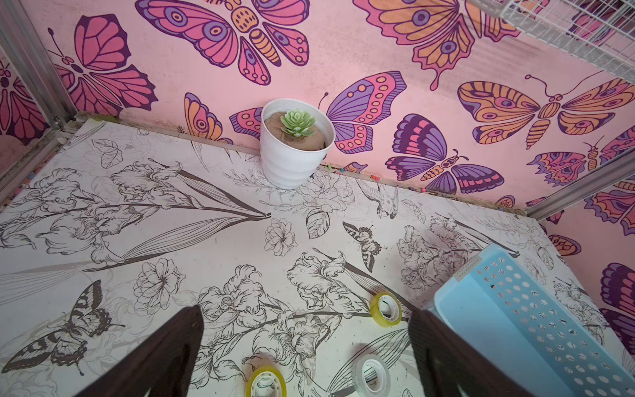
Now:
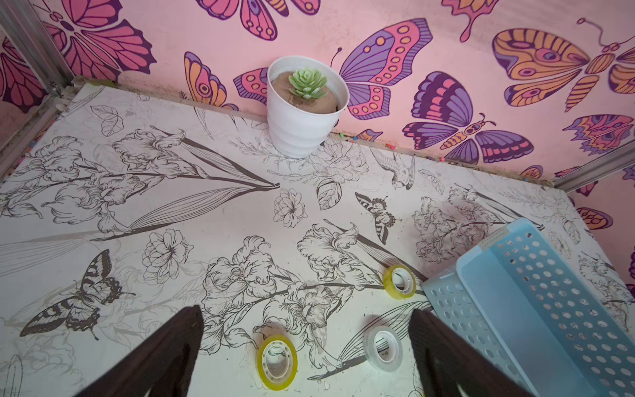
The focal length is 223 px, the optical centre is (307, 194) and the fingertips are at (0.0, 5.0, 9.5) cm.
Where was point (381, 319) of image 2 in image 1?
[369, 347]
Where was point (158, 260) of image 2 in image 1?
[150, 291]
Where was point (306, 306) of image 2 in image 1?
[295, 335]
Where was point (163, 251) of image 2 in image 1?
[155, 281]
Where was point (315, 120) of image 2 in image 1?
[304, 156]
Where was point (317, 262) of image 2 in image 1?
[306, 290]
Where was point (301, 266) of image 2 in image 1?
[290, 294]
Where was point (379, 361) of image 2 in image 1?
[368, 391]
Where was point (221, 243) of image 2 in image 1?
[213, 272]
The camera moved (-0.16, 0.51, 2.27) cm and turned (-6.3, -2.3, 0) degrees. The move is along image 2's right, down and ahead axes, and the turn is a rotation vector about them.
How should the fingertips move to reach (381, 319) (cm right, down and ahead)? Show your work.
Same point in image 1: (369, 347)
Lens distortion: small
With the camera's turn undone = (369, 347) rotated by (6.3, 2.3, 0) degrees = (374, 315)
Parallax in x = 374 − 381 = -7 px, too small to triangulate
Depth by eye ≈ 31.5 cm
Right of the camera ≈ 10.5 cm
Down from the camera ≈ 16.5 cm
From the fingertips = (right, down, depth) − fingertips = (10.5, 16.5, 31.5) − (0.0, 5.0, 9.5) = (10.5, 11.5, 22.0) cm
Is that point where the fingertips would close? no
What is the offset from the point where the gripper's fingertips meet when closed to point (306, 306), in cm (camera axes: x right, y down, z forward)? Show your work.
Same point in image 1: (295, 335)
Lens distortion: small
With the camera's turn undone = (295, 335) rotated by (6.3, 2.3, 0) degrees = (304, 303)
Parallax in y = 303 − 306 = -3 px, too small to triangulate
Depth by eye ≈ 29.8 cm
Right of the camera ≈ -0.1 cm
Down from the camera ≈ 14.0 cm
From the fingertips = (right, down, depth) − fingertips = (-0.1, 14.0, 29.8) − (0.0, 5.0, 9.5) = (-0.1, 9.0, 20.3) cm
Is that point where the fingertips would close? no
